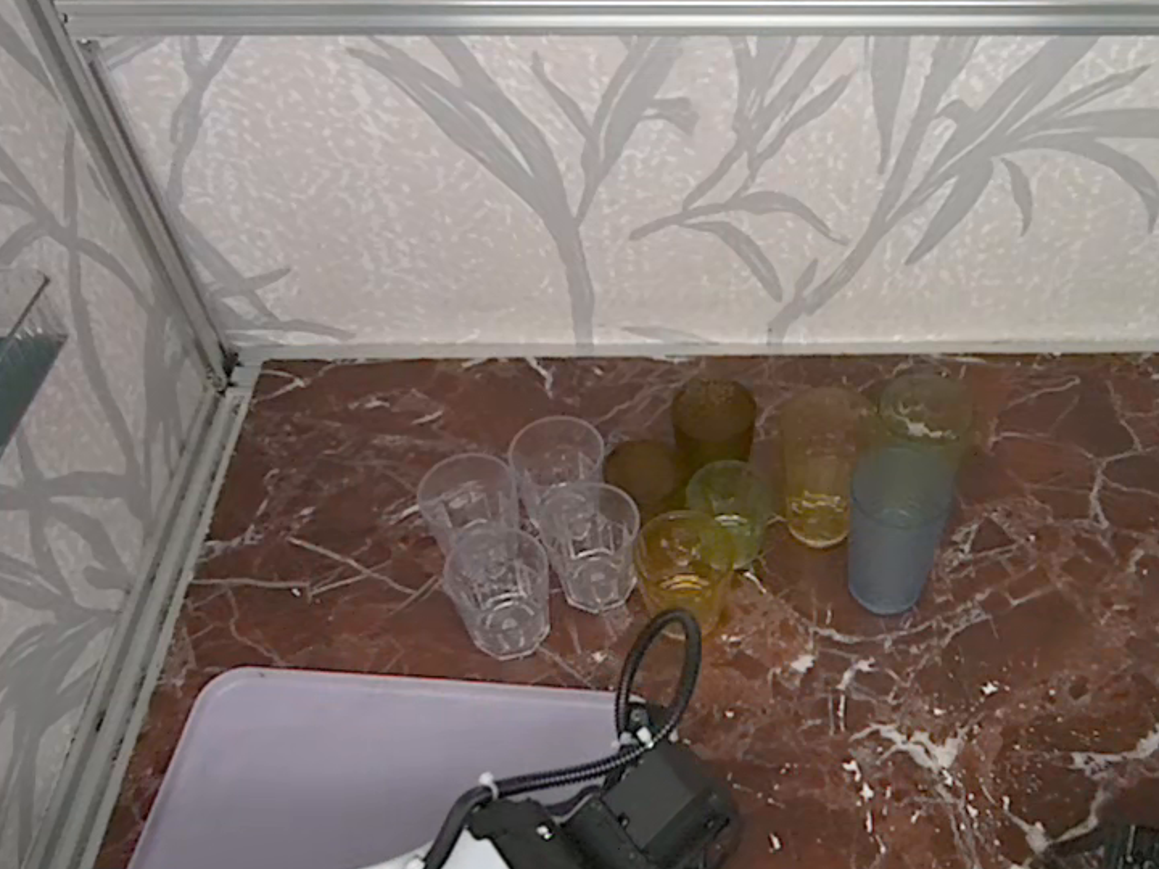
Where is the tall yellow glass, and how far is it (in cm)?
(818, 456), 101.4 cm
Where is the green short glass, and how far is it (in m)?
(731, 499), 1.063 m
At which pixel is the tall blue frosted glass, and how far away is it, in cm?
(899, 520), 100.0 cm
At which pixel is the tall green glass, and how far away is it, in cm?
(931, 401), 122.6 cm
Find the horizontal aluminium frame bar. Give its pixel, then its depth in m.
(98, 16), 0.962 m
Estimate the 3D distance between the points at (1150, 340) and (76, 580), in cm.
108.2
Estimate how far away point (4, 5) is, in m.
0.931
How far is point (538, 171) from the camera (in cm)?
111.4
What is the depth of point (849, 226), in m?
1.172
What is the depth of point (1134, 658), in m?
1.013
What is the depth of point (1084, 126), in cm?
108.6
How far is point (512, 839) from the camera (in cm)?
61.4
